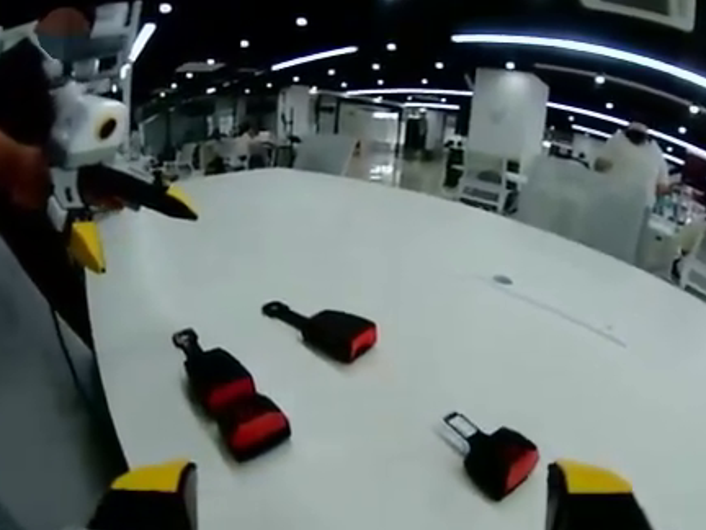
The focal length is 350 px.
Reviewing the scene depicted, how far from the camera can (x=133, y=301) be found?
0.436 meters

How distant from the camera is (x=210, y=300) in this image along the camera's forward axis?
453 mm

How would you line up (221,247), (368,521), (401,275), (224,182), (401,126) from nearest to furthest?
(368,521) < (401,275) < (221,247) < (224,182) < (401,126)

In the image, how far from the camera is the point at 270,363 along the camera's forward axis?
33.6cm

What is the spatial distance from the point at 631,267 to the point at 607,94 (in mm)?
5231

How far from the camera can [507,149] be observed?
14.274 ft

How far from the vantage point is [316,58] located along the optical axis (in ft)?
17.028

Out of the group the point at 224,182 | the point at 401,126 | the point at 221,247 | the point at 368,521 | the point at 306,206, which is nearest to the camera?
the point at 368,521

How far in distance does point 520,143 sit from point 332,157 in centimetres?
370.1

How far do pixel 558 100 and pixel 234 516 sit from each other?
652.9 centimetres

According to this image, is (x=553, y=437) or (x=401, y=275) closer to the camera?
(x=553, y=437)

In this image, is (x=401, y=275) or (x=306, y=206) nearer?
(x=401, y=275)

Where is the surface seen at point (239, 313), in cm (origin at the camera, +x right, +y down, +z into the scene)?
(-14.6, 5.9, 42.4)

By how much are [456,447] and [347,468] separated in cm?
9.3

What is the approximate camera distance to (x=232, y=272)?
0.540 m

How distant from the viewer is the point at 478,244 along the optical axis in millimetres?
775

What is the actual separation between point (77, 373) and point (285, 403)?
23.8cm

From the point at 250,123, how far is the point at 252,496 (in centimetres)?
671.5

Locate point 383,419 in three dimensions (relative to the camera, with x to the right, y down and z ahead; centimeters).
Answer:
(2.6, 13.1, 27.4)

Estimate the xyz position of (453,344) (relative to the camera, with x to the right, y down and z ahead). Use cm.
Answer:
(11.9, 9.2, 38.8)

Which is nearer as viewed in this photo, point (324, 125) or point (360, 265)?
point (360, 265)

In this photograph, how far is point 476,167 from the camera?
9.579ft

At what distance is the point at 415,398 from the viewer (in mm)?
302
